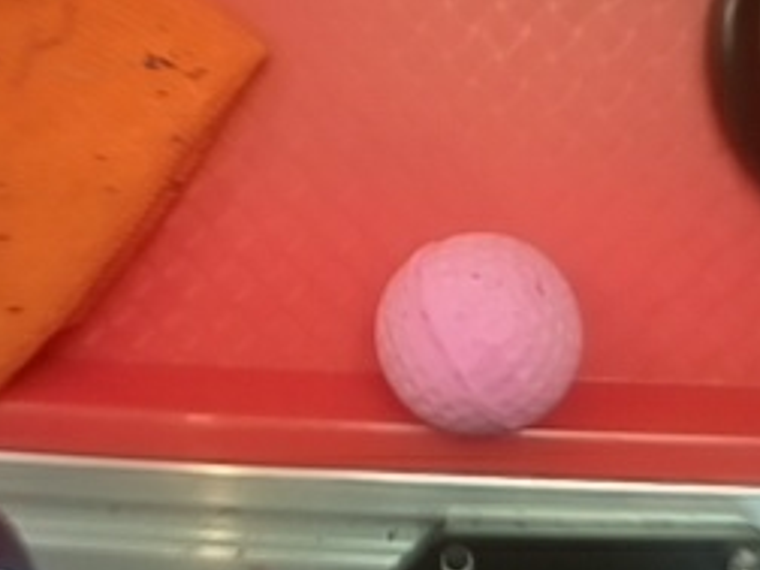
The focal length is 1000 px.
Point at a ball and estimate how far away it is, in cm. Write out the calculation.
Location: (475, 330)
Edges: (375, 334), (583, 334)
Size in the image = 583 − 375 = 208 px
Real size ≈ 3.9 cm
Depth = focal length × real size ÷ size in the image = 1000 × 3.9 ÷ 208 = 18.8 cm
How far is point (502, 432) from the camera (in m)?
0.203
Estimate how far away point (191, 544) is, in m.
0.212
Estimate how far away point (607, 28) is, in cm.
21.6
